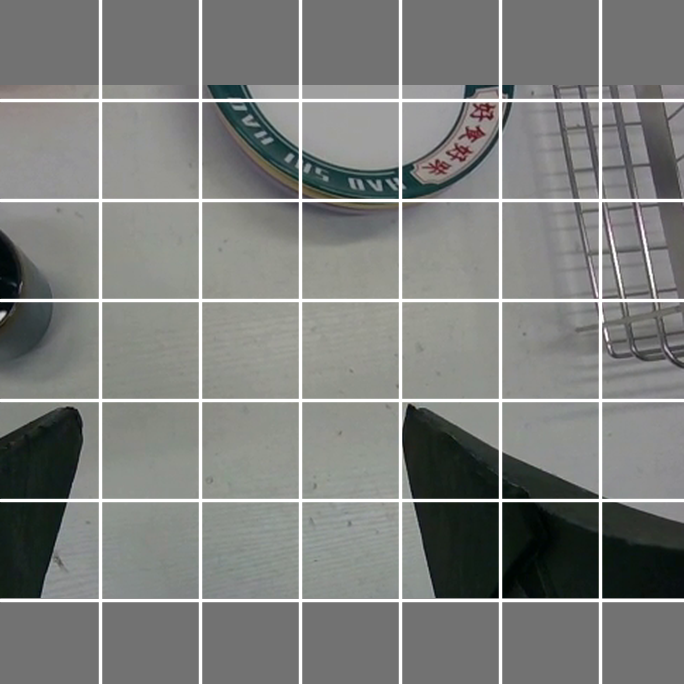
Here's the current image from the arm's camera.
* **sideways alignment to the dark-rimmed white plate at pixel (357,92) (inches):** right: 2.6
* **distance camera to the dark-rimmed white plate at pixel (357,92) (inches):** 13.5
